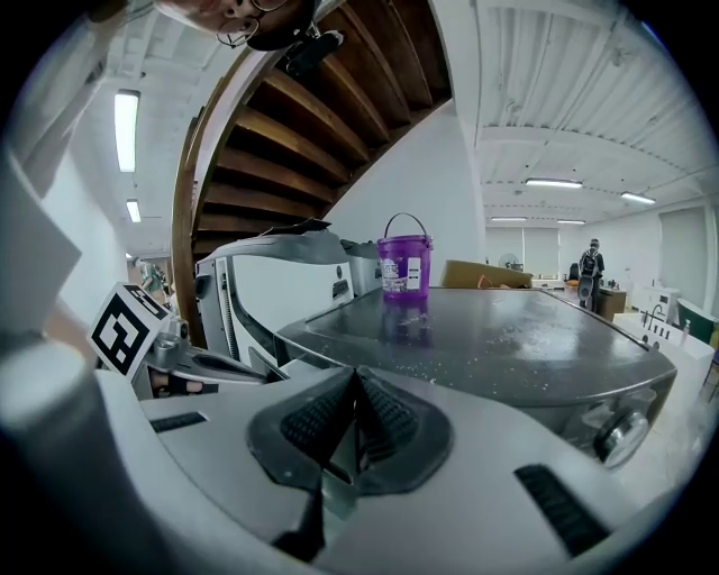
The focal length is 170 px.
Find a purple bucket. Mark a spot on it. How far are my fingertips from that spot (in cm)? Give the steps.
Where the fingertips would meet: pixel (349, 364), depth ≈ 10.7 cm
Purple bucket: pixel (402, 254), depth ≈ 43.3 cm
Forward = object depth - fingertip depth = 43.3 - 10.7 = 32.6 cm
Right of the fingertips ≈ 11.8 cm
Down from the fingertips ≈ -13.3 cm
Distance = sqrt(forward^2 + right^2 + down^2) = sqrt(32.6^2 + 11.8^2 + (-13.3)^2) = 37.1 cm
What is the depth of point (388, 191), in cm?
145.7
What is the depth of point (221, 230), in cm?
115.1
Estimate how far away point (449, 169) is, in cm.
120.6
